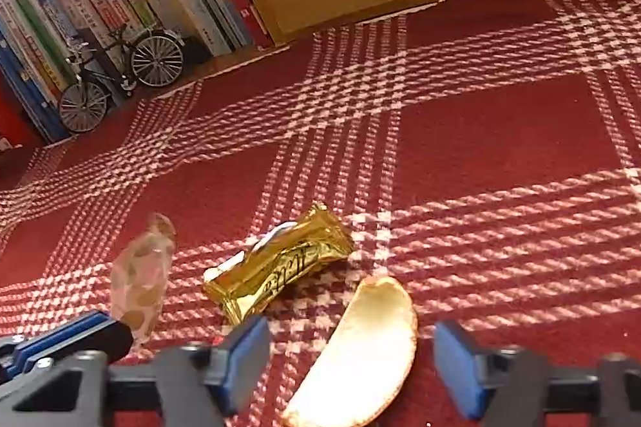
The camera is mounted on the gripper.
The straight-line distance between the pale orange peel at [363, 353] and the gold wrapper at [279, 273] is 6.0 cm.
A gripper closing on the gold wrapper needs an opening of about 2.5 cm.
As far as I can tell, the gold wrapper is 22.1 cm from the camera.
